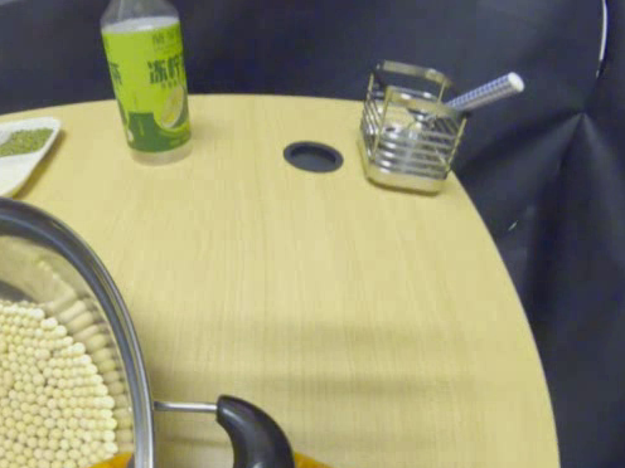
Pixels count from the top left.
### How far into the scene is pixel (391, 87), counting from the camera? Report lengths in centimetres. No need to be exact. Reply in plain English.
Roughly 31 centimetres.

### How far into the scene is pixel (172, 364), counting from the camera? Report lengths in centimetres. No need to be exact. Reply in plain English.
Roughly 21 centimetres.

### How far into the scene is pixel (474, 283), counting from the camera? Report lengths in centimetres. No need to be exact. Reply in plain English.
Roughly 29 centimetres.

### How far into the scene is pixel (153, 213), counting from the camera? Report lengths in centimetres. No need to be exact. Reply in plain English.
Roughly 30 centimetres.

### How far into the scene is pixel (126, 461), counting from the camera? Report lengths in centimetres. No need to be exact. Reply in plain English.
Roughly 11 centimetres.

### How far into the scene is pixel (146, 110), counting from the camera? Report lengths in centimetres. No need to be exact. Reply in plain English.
Roughly 31 centimetres.

